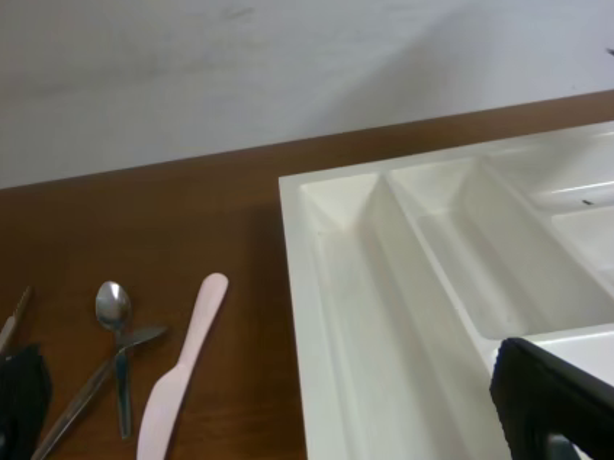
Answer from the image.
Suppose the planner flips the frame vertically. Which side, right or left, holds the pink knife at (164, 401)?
left
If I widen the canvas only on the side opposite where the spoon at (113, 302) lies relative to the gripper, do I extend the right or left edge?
right
